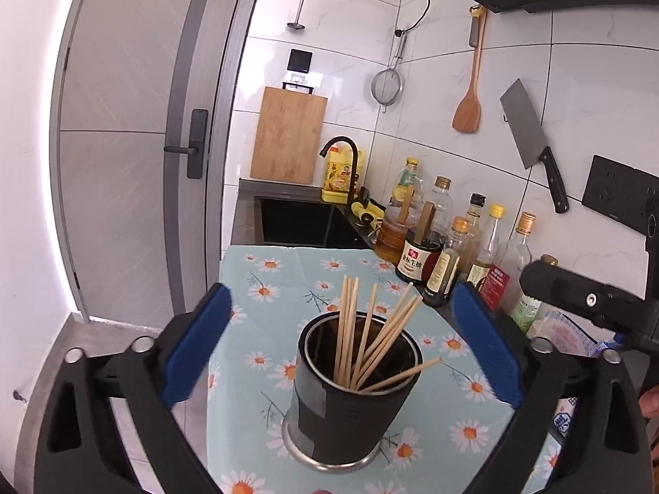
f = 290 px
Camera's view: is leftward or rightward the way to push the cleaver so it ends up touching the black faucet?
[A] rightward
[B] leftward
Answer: [B] leftward
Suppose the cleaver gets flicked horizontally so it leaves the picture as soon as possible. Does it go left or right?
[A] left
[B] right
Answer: [B] right
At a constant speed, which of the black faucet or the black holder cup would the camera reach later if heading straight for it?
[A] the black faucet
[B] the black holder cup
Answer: [A] the black faucet
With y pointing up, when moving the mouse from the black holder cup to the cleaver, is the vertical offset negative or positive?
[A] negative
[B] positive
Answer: [B] positive
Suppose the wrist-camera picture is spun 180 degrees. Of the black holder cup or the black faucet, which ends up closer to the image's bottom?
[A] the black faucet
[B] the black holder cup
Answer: [A] the black faucet
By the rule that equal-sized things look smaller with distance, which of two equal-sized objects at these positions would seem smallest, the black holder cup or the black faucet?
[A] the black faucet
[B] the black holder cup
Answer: [A] the black faucet
